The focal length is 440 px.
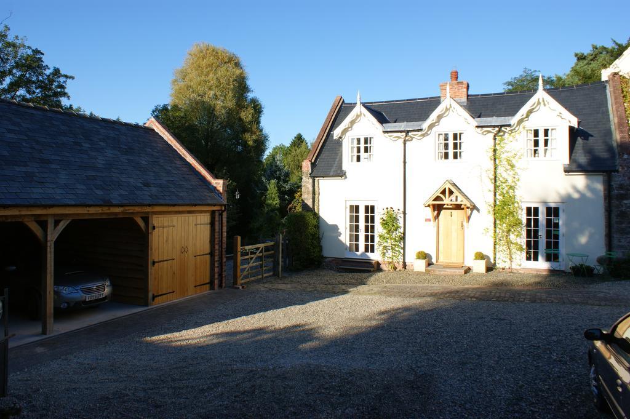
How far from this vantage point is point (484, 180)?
18.0 metres

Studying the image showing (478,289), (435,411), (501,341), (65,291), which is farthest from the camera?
(478,289)

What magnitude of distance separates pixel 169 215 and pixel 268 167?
23864mm

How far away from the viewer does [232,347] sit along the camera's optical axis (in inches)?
342

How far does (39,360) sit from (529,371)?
28.1 feet

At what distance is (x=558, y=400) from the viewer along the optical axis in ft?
19.2

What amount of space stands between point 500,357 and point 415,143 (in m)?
12.8

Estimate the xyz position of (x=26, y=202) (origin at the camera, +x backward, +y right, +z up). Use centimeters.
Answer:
(-882, -581, 14)

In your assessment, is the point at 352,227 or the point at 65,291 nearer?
the point at 65,291

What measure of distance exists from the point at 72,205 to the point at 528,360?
9675 mm

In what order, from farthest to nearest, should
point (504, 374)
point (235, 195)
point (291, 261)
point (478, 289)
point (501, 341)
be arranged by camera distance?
point (235, 195), point (291, 261), point (478, 289), point (501, 341), point (504, 374)

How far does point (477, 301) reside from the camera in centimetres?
1284

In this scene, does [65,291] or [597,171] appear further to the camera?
[597,171]

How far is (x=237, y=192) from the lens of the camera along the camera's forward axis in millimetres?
31141

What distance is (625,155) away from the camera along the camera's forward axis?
15945mm

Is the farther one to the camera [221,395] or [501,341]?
[501,341]

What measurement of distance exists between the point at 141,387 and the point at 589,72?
1716 inches

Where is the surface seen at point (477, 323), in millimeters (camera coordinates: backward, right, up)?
(-10086, 3745, -2620)

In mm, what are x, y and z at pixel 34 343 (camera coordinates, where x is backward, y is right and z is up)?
(-9133, -5840, -2795)

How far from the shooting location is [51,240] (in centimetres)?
958

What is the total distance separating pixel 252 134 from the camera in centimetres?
3672

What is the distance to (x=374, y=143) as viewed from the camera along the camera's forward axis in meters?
19.8

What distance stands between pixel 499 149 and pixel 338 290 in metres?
8.91
